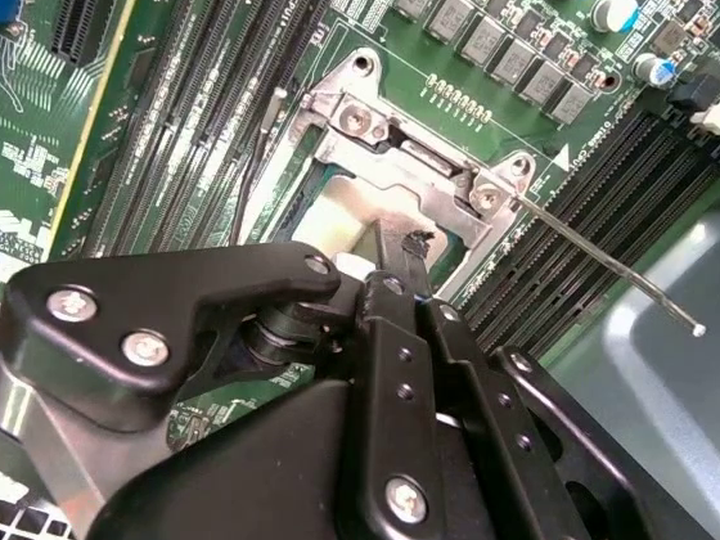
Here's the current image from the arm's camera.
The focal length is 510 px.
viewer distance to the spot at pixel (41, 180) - 15.2 centimetres
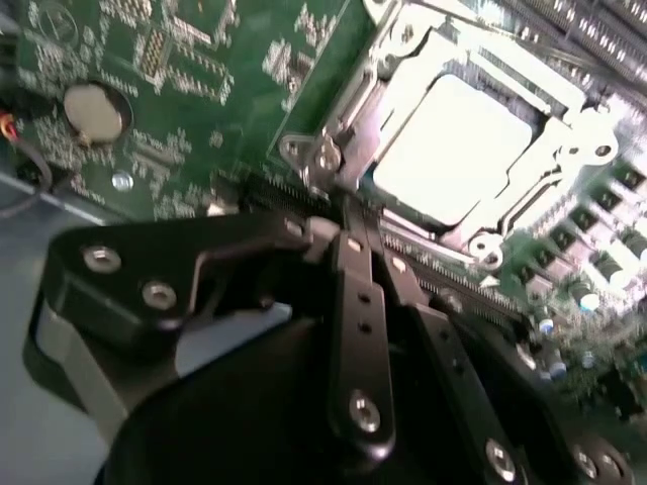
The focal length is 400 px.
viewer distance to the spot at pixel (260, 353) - 7.5 centimetres
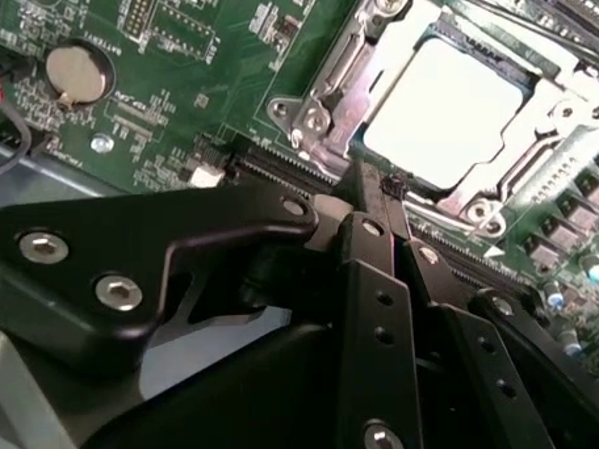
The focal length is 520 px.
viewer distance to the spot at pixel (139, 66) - 18.1 centimetres
